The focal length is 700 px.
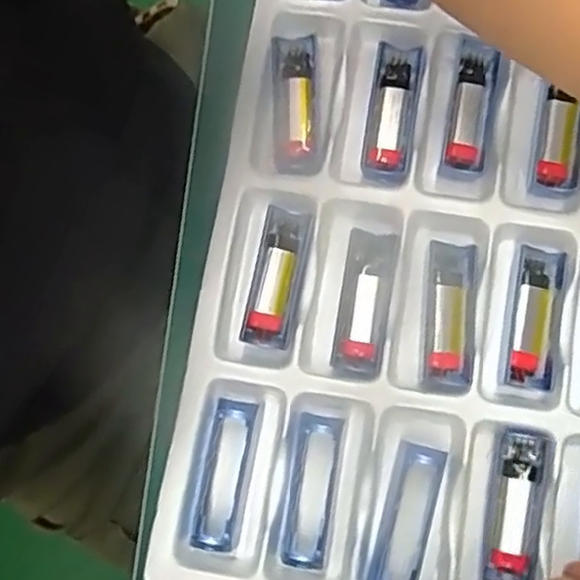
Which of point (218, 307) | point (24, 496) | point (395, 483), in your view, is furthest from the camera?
point (24, 496)

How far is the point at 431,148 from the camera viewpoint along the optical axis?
1.365 feet

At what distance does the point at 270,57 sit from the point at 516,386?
0.788 feet

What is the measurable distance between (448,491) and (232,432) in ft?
0.405

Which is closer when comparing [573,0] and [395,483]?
[573,0]

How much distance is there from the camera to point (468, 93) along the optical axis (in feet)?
1.335

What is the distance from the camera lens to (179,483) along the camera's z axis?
395 mm

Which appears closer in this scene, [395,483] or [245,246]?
[395,483]

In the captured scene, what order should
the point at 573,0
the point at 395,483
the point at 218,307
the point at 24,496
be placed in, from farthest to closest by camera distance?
the point at 24,496
the point at 218,307
the point at 395,483
the point at 573,0

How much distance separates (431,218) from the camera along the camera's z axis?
1.311 ft

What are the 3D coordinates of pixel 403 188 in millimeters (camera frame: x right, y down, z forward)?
(66, -58, 400)

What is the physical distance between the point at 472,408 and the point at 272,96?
21.5 centimetres

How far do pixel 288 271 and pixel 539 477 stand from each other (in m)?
0.177

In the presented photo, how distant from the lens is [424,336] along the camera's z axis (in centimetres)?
39.4

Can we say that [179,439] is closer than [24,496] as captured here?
Yes

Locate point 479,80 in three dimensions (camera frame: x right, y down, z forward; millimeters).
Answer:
(113, -125, 409)

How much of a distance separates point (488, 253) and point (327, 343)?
0.342ft

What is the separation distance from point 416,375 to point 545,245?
10.5cm

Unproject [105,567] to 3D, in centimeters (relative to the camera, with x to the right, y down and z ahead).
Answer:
(-15.4, 23.5, 61.5)

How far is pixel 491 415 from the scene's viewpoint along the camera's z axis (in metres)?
0.379

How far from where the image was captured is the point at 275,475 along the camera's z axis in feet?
1.255

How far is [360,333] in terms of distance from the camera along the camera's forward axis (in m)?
0.394

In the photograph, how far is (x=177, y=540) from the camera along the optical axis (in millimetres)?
389
